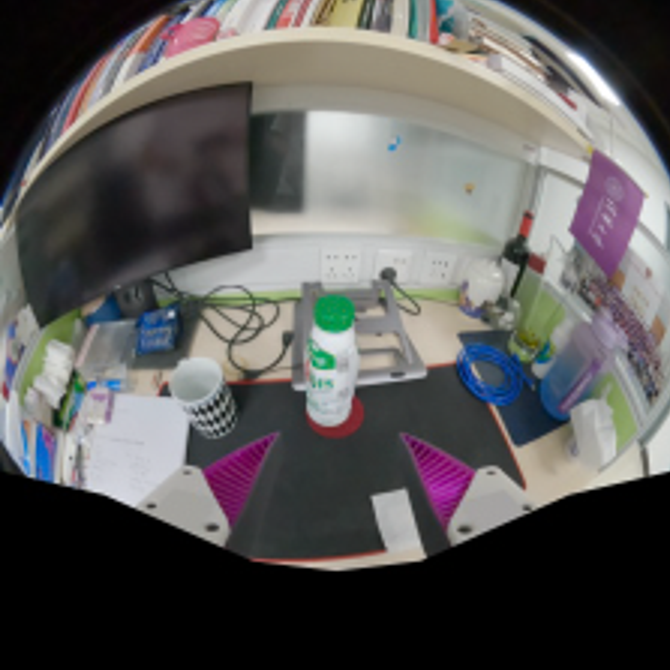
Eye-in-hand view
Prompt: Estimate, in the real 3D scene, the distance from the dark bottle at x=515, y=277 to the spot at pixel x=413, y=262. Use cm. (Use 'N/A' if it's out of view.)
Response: The straight-line distance between the dark bottle at x=515, y=277 and the spot at pixel x=413, y=262 is 25.9 centimetres.

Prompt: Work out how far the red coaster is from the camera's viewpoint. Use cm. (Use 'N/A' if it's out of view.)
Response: Measured from the camera, the red coaster is 34.9 centimetres away.

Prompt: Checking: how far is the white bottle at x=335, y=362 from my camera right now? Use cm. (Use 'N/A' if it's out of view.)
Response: The camera sees the white bottle at x=335, y=362 at a depth of 26.3 centimetres.

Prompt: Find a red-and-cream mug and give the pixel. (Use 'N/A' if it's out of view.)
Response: N/A

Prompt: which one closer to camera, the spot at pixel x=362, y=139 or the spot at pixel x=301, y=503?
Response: Of the spot at pixel x=362, y=139 and the spot at pixel x=301, y=503, the lower depth value goes to the spot at pixel x=301, y=503.

